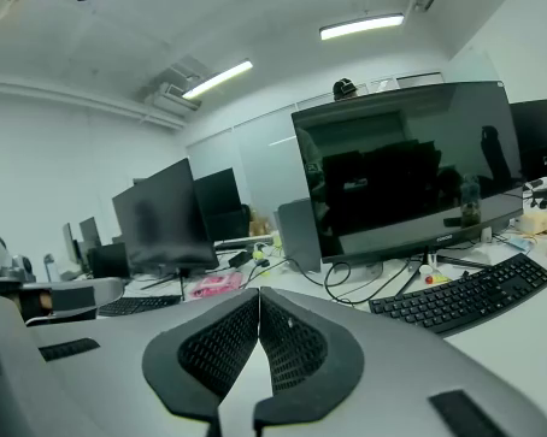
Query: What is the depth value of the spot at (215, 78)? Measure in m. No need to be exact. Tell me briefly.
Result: The estimated depth of the spot at (215, 78) from the camera is 2.0m.
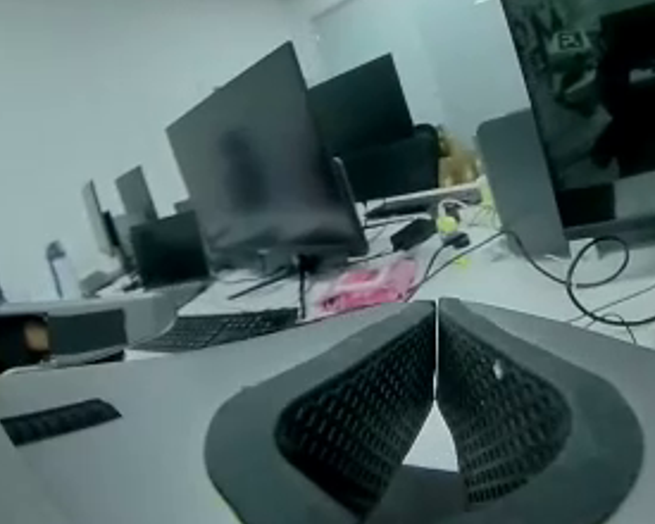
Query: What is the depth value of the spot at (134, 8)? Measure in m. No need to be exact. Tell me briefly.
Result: The estimated depth of the spot at (134, 8) from the camera is 2.4m.
